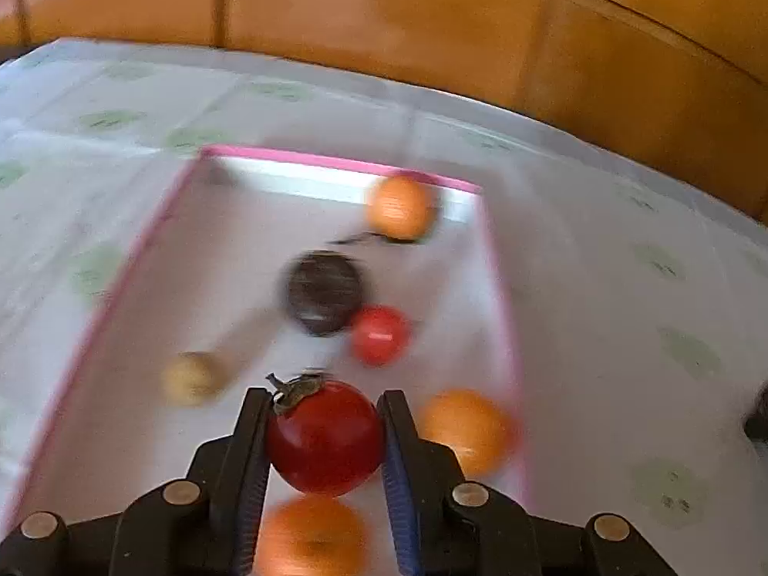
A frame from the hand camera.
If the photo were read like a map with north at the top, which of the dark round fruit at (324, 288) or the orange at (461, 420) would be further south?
The orange
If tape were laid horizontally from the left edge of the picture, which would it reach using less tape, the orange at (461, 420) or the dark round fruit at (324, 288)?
The dark round fruit
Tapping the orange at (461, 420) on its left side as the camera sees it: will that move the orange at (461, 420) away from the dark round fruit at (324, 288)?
Yes
